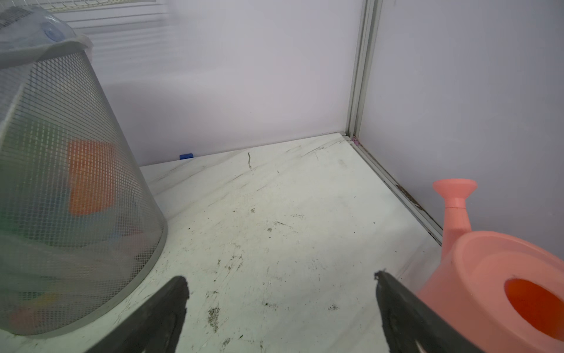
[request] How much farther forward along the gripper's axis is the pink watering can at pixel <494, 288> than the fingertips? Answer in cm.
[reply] Close to 3.7 centimeters.
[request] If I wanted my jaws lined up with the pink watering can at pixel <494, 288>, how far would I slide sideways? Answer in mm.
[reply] Around 172 millimeters right.
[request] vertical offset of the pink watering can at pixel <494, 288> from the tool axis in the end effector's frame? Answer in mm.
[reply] Shift 61 millimeters down.
